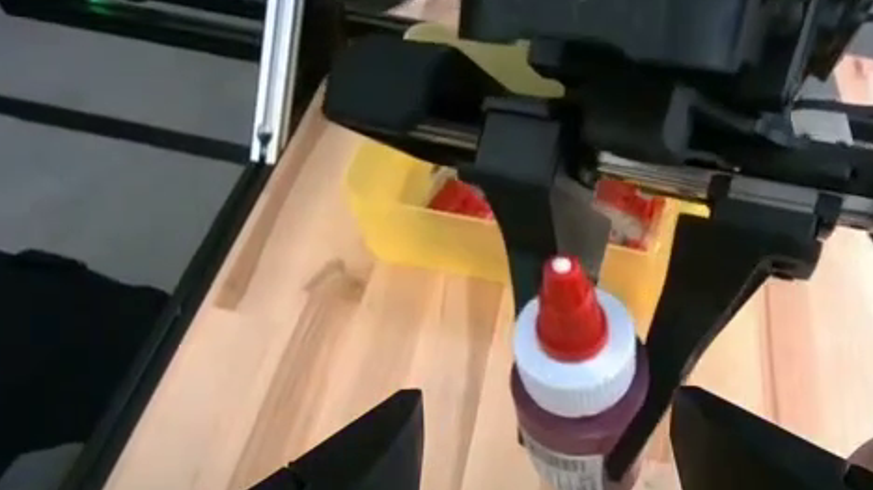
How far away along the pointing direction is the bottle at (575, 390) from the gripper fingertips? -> That'd be 0.7 inches.
